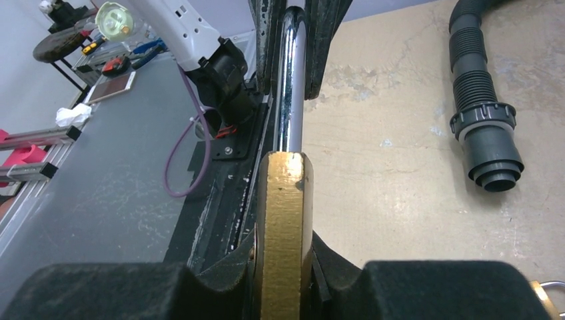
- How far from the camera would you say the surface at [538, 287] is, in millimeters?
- 271 mm
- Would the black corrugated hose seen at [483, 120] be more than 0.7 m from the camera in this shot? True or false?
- False
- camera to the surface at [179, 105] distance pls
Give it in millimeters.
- 646 mm
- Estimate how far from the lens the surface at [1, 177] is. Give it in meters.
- 0.703 m
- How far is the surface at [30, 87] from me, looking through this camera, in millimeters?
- 2120 mm
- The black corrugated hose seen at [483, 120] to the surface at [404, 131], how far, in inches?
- 4.4 in
